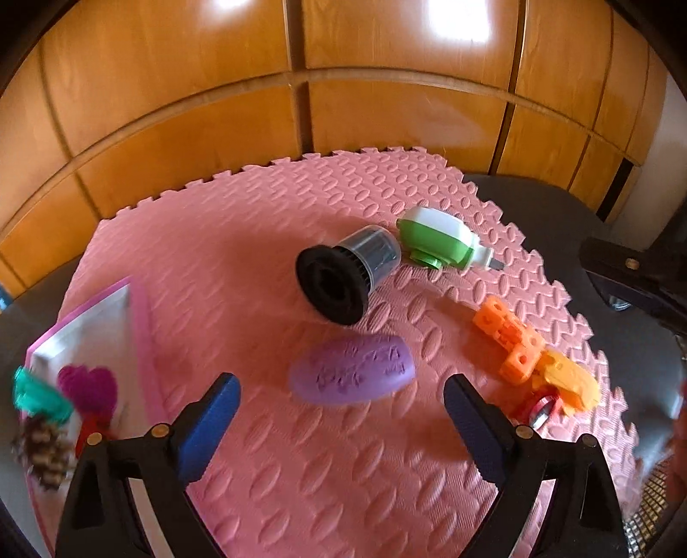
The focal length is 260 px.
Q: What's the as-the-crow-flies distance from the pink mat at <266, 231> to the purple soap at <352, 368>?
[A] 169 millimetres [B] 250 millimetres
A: A
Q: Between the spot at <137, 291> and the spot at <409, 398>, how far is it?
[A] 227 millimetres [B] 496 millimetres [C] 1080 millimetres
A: A
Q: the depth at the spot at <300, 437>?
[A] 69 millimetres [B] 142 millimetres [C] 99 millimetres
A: B
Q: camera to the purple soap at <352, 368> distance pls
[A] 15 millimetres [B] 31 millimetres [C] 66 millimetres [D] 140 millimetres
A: D
